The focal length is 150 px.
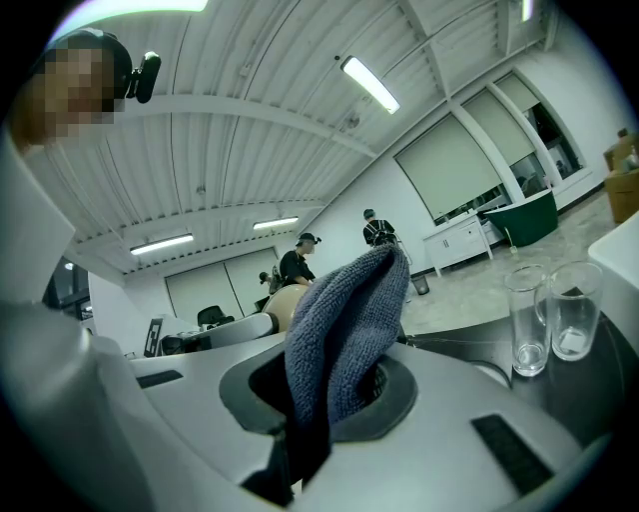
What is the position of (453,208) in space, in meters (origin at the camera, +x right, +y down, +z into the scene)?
(2.548, -0.898, 2.268)

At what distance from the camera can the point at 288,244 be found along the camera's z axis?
5333 mm

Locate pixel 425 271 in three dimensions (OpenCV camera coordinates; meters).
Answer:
(2.274, 0.350, 2.875)

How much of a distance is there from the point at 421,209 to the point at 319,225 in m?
2.970

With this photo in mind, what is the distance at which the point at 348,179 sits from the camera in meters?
3.439

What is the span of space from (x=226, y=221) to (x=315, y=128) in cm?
263.4

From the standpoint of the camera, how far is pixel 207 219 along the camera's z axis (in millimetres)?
2344

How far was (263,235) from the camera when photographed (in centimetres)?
477.1

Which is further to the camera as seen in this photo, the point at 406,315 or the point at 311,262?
the point at 311,262

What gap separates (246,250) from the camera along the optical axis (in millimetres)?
4449

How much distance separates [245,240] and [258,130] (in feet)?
11.655

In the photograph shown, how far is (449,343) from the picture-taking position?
226 millimetres

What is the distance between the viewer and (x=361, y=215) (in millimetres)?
3660

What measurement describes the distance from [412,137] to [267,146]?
2.875 meters

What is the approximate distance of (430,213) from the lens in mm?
2605

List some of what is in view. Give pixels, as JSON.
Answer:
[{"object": "bowl", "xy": [288, 300]}, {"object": "cloth", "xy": [345, 330]}]

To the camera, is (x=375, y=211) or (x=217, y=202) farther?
(x=375, y=211)
